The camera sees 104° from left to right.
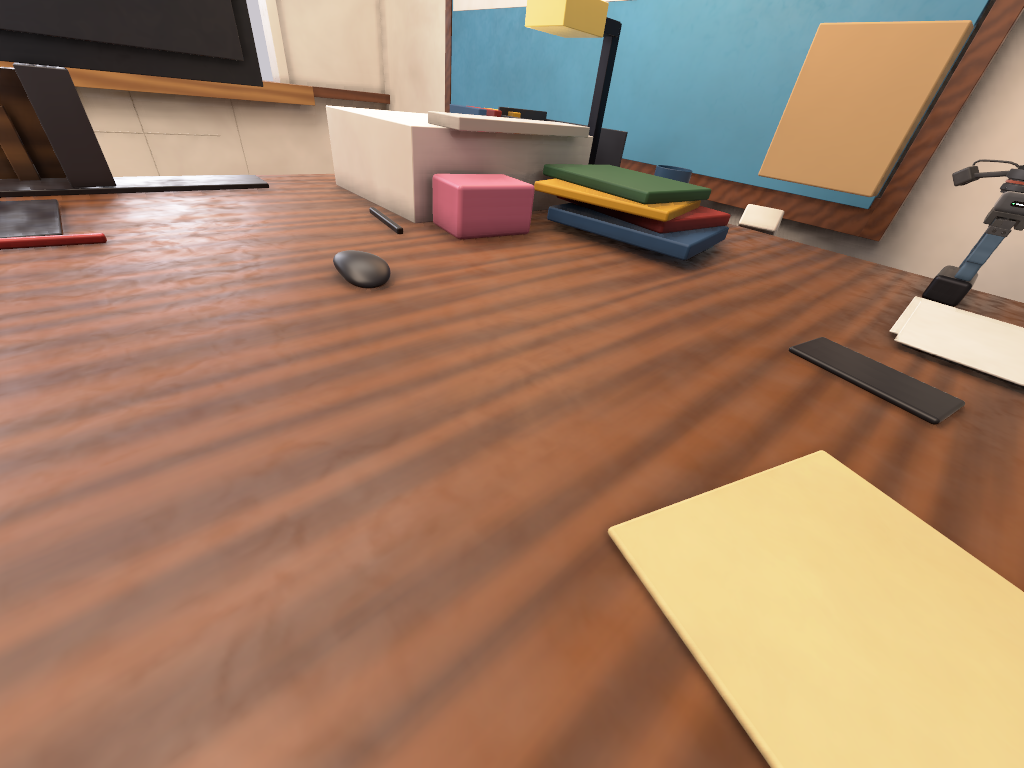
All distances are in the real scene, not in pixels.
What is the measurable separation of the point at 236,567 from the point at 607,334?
1.318ft

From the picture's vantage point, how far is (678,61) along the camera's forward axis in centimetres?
130.4

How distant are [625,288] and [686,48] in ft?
3.923

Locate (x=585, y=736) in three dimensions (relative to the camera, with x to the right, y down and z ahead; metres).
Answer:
(0.031, 0.149, 0.171)

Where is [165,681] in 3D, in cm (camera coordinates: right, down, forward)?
(-14.7, 12.6, 17.1)

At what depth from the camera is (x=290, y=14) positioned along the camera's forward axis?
85.06 inches

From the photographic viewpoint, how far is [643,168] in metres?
1.507

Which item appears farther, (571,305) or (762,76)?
(762,76)

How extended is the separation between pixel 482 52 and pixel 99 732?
2.397 meters

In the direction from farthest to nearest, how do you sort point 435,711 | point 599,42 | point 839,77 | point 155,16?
1. point 599,42
2. point 839,77
3. point 155,16
4. point 435,711

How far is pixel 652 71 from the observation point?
1369 millimetres

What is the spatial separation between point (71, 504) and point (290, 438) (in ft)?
0.376

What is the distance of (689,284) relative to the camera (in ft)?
2.145

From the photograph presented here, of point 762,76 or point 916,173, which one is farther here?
point 762,76

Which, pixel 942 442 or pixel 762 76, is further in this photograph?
pixel 762 76

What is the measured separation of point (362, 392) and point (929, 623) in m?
0.396

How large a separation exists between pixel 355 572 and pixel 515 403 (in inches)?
7.14

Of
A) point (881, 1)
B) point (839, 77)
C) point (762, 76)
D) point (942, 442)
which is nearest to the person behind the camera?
point (942, 442)

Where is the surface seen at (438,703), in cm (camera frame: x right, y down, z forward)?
(-3.2, 13.8, 17.5)

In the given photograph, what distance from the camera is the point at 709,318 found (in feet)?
1.800

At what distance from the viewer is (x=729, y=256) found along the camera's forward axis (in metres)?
0.818

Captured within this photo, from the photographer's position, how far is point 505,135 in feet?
2.672

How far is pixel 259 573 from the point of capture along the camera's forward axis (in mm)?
212
